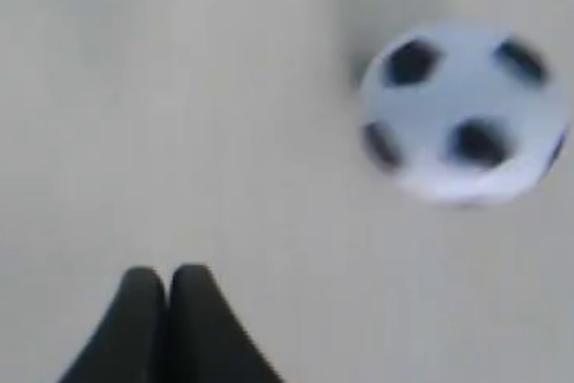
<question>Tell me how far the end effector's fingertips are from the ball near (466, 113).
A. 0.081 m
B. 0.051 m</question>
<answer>A</answer>
